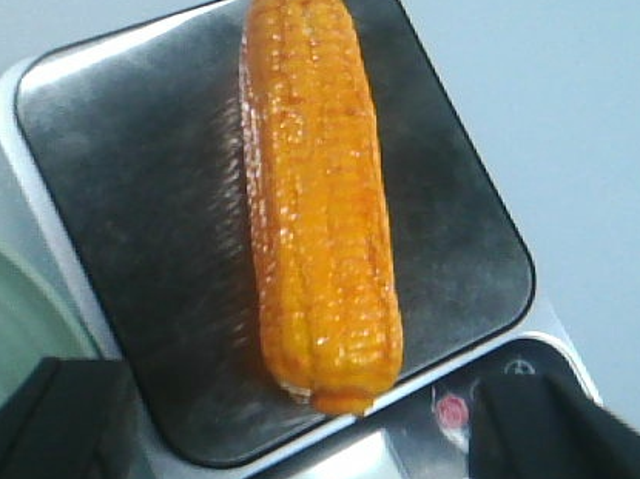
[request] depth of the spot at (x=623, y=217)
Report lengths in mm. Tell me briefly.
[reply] The camera sees the spot at (x=623, y=217) at a depth of 316 mm.
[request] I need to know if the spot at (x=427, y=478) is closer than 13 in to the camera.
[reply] Yep.
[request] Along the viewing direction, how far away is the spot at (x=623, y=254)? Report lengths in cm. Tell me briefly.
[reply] The estimated depth of the spot at (x=623, y=254) from the camera is 31.1 cm.
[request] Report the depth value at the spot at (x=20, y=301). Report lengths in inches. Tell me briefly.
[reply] In this image, the depth of the spot at (x=20, y=301) is roughly 9.1 in.
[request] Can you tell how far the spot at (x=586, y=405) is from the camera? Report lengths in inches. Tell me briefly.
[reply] Seen from the camera, the spot at (x=586, y=405) lies at a depth of 3.8 in.
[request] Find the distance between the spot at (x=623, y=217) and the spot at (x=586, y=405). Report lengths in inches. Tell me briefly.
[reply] The estimated distance from the spot at (x=586, y=405) to the spot at (x=623, y=217) is 9.4 in.
